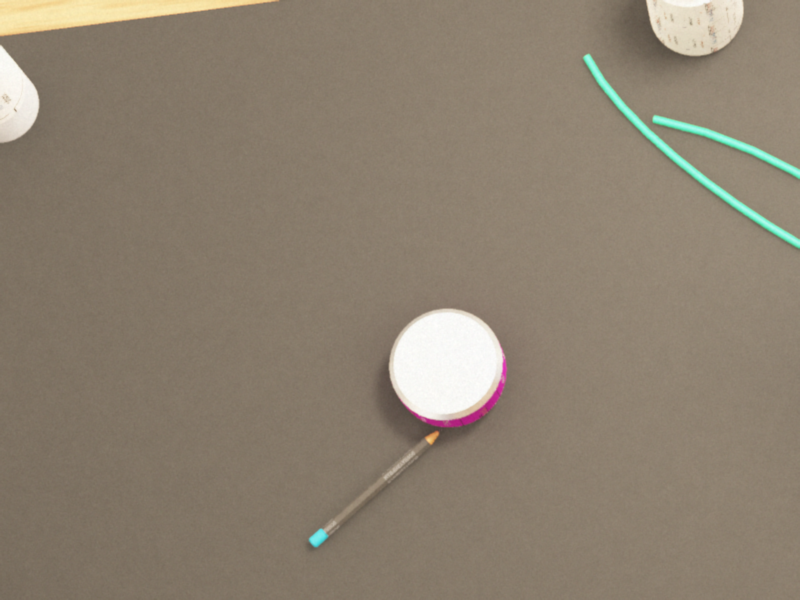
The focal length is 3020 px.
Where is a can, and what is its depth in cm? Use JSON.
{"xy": [448, 368], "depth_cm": 224.7}
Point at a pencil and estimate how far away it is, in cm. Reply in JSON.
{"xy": [373, 489], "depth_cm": 226.0}
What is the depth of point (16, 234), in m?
2.361
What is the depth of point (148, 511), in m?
2.289
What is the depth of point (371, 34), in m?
2.359
